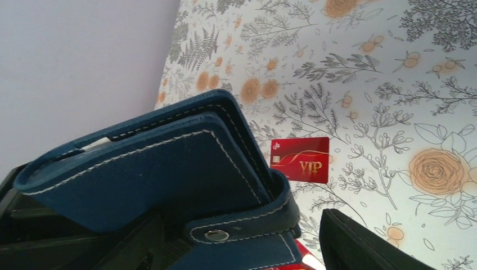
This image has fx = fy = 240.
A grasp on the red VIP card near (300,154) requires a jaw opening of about 5 centimetres.
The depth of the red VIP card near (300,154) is 30 centimetres.
